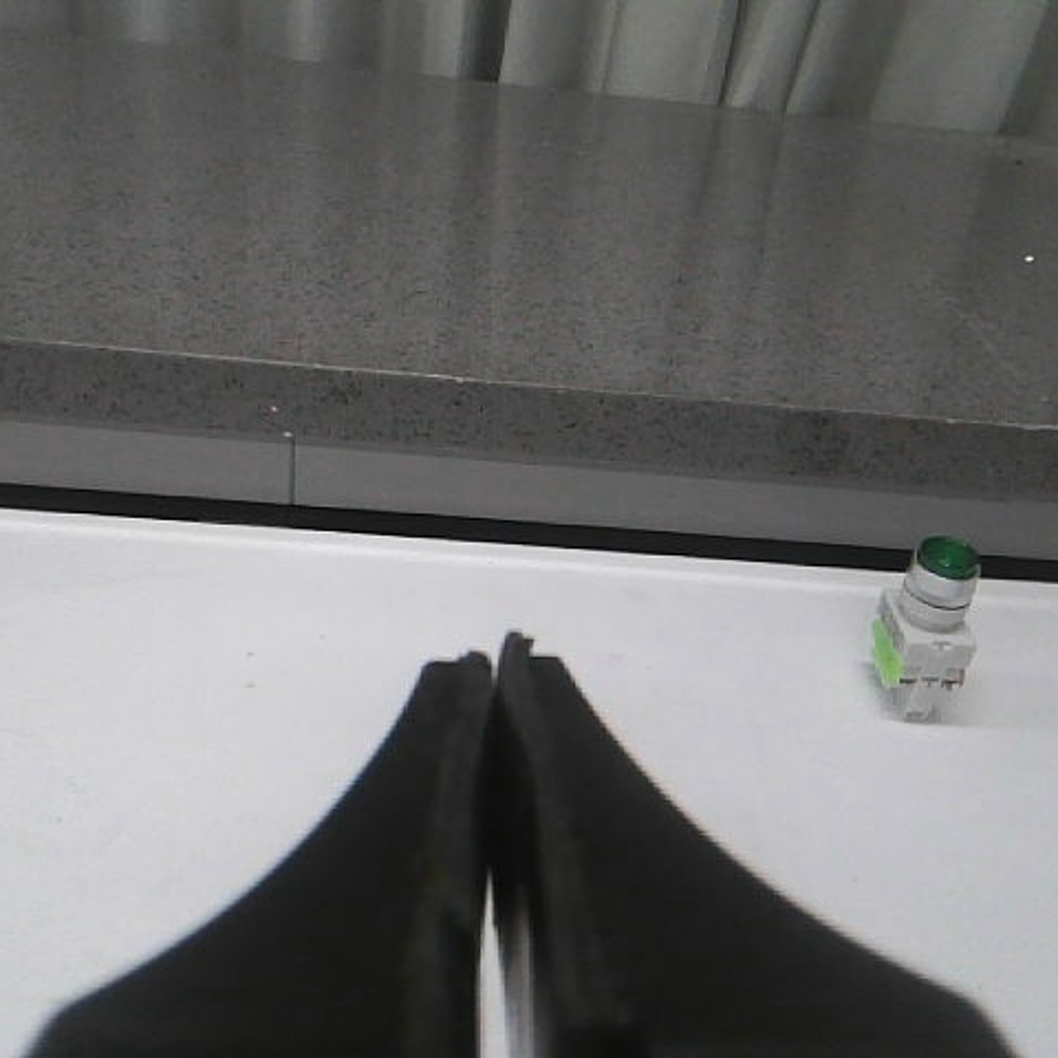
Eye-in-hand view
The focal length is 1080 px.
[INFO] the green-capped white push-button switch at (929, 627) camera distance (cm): 45.6
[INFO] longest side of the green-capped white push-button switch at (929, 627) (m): 0.084
